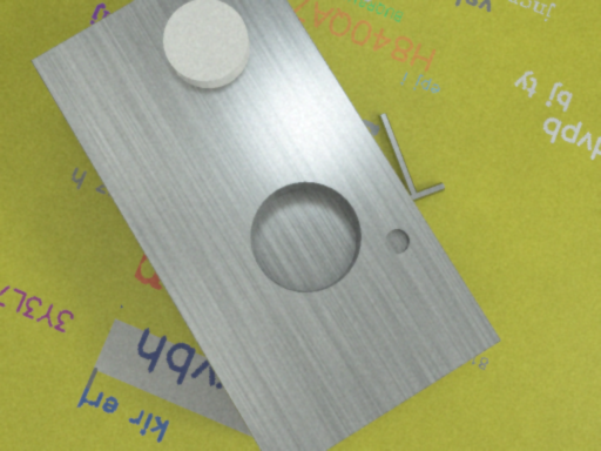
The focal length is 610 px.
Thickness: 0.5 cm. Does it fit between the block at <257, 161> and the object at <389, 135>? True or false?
True.

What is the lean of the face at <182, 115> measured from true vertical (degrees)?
90°.

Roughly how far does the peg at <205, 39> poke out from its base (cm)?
0.9 cm.

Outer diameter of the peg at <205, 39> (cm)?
3.2 cm.

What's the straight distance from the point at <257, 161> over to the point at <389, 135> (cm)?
7.6 cm.

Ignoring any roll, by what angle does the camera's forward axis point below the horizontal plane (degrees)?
85°.

